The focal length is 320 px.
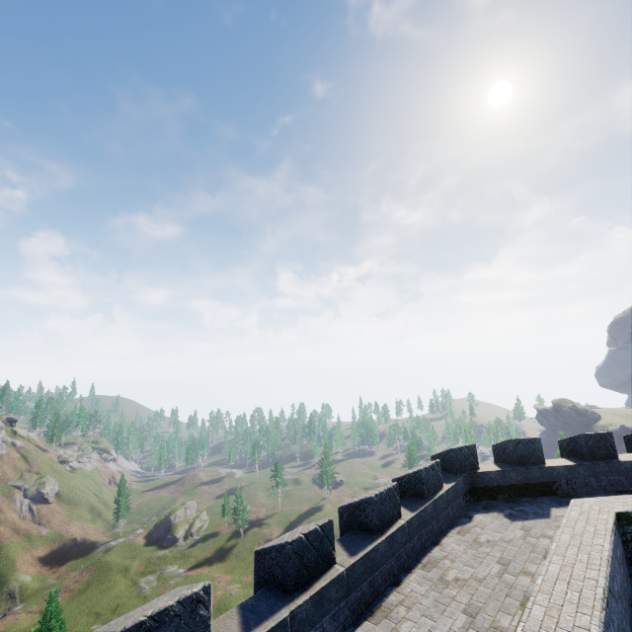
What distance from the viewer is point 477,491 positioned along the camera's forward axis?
1223 cm

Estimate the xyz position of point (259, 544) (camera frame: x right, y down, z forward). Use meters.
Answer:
(-11.98, 48.24, 66.69)

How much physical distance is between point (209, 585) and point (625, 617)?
8.41 meters

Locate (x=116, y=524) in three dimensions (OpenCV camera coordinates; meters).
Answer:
(-49.52, 51.72, 78.25)

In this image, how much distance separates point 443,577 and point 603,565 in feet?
11.1

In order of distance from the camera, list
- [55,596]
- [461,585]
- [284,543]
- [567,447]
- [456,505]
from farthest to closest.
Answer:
[55,596]
[567,447]
[456,505]
[461,585]
[284,543]

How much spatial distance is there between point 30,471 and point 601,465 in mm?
107112

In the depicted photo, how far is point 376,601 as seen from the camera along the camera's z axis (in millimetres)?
7160

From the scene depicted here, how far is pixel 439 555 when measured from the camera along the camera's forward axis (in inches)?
346

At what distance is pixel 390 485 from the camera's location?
29.2 ft

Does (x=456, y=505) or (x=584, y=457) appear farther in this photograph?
(x=584, y=457)

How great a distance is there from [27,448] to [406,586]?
107285 mm

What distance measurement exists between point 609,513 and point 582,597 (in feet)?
14.2

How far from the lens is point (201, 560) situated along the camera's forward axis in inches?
2411

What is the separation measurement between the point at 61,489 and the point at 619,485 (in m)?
106

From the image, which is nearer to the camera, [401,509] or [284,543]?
[284,543]

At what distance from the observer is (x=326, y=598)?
6.22 m

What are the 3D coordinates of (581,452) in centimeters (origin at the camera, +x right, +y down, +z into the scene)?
(1088, 561, 1297)

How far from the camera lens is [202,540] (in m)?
67.9

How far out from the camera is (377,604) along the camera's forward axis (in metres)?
7.07

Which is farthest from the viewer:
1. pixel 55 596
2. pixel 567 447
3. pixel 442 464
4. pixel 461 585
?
pixel 55 596

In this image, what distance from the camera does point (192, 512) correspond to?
77.4 metres

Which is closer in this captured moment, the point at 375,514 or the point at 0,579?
the point at 375,514
